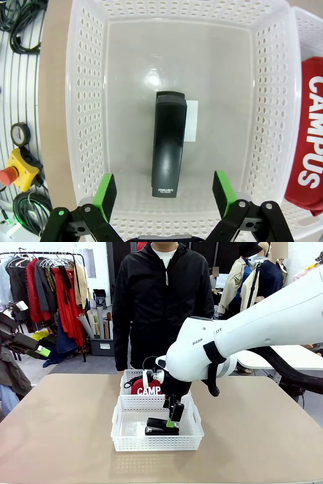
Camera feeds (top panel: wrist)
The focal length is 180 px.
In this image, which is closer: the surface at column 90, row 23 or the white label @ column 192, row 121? The surface at column 90, row 23.
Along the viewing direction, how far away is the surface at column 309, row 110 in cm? 18.9 cm.
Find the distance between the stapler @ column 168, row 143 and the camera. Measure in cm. 17.3 cm.
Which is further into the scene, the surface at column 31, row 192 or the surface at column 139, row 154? The surface at column 31, row 192.
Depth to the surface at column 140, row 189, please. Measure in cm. 23.4 cm.
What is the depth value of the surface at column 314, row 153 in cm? 18.1 cm.
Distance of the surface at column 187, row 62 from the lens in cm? 20.7 cm.
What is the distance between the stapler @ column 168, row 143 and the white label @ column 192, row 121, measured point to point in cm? 5.9 cm.
